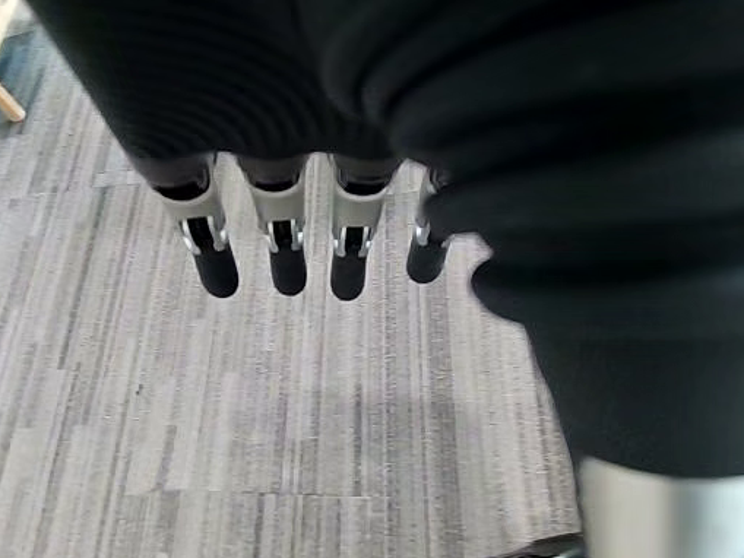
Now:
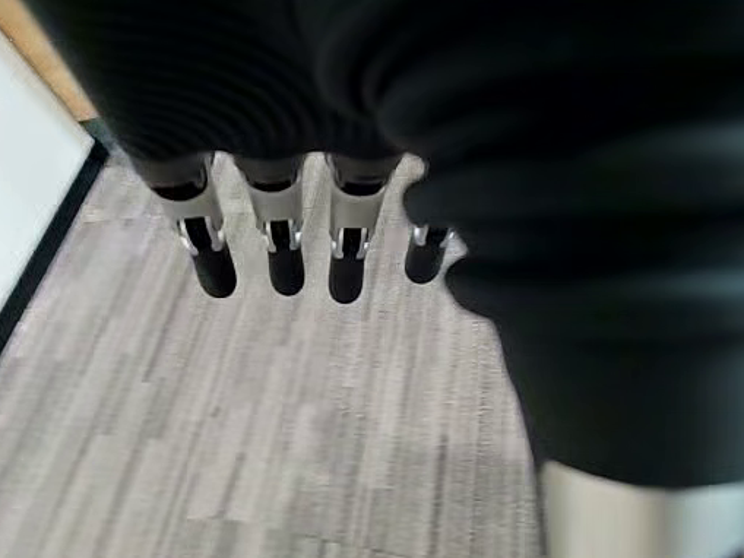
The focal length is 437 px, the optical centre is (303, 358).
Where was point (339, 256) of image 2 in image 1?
on the gripper
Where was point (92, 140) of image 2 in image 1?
out of view
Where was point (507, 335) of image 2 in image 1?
on the gripper
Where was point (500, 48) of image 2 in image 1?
on the gripper
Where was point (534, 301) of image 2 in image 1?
on the gripper
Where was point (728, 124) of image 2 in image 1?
on the gripper
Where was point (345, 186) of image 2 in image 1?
on the gripper
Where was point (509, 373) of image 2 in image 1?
on the gripper
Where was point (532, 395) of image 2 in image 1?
on the gripper
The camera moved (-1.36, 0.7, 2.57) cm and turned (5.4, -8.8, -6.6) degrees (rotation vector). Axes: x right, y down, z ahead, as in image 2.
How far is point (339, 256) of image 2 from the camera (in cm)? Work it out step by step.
Same point in image 1: it moves with the camera, so can't triangulate
Estimated depth ≈ 15.0 cm
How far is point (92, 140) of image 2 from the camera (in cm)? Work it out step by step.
Same point in image 1: out of view, so can't triangulate
Estimated depth ≈ 88.8 cm
